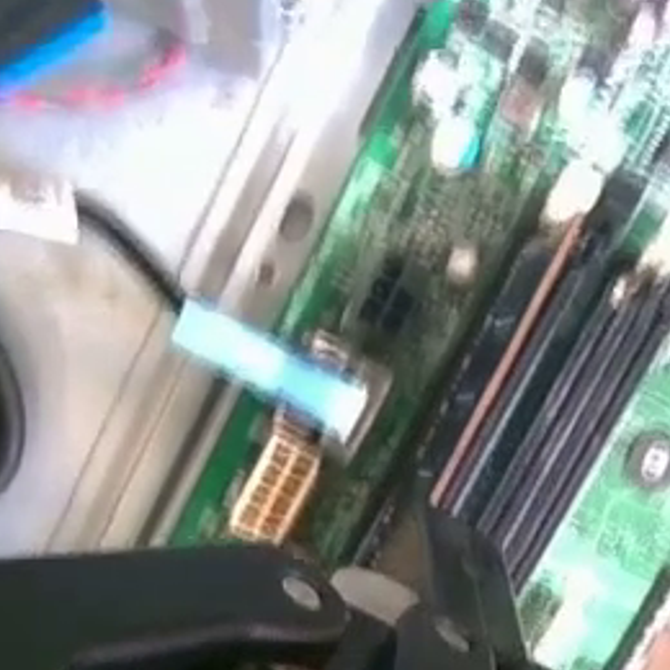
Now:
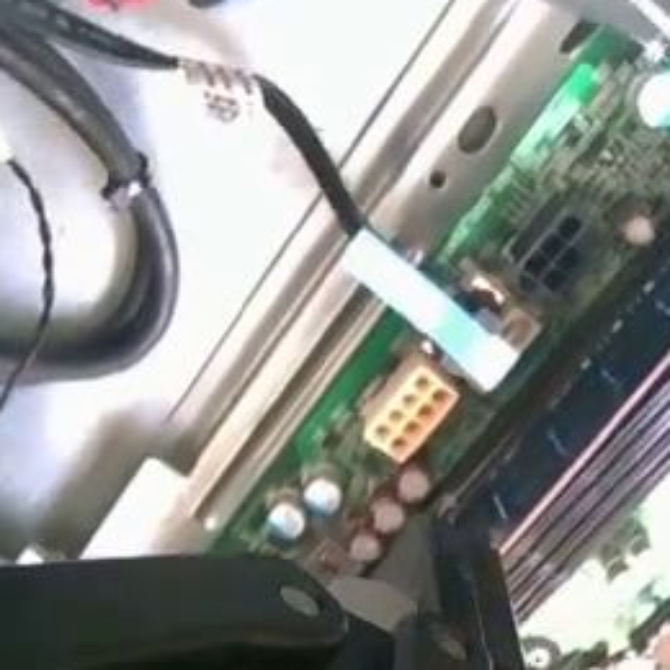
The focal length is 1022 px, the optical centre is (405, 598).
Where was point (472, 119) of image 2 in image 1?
[289, 213]
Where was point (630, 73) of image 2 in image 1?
[423, 132]
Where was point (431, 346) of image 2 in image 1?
[282, 408]
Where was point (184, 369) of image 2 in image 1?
[46, 510]
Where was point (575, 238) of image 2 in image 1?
[403, 277]
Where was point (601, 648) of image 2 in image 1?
out of view
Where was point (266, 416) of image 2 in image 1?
[137, 542]
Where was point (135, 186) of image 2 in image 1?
out of view
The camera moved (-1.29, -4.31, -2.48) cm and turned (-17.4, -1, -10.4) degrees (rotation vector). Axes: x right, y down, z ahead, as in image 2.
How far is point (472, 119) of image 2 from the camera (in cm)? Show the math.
Same point in image 1: (289, 213)
Lens distortion: small
Corrected for the turn = (289, 213) rotated by (17.4, 1, 10.4) degrees = (403, -216)
Parallax in y = -216 - 119 = -335 px
Pixels from centre = -216 - 598 = -814 px
Depth = (focal length · move down - pixels from centre · move ahead) / parallax = (1022 · (-4.31) - (-814) · (-2.48)) / (-335) = (-4404.82 - 2018.72) / (-335) = -6423.54 / (-335) = 19.2 cm
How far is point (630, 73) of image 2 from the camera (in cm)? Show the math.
Same point in image 1: (423, 132)
Lens distortion: small
Corrected for the turn = (423, 132) rotated by (17.4, 1, 10.4) degrees = (582, -302)
Parallax in y = -302 - 73 = -375 px
Pixels from centre = -302 - 598 = -900 px
Depth = (focal length · move down - pixels from centre · move ahead) / parallax = (1022 · (-4.31) - (-900) · (-2.48)) / (-375) = (-4404.82 - 2232) / (-375) = -6636.82 / (-375) = 17.7 cm
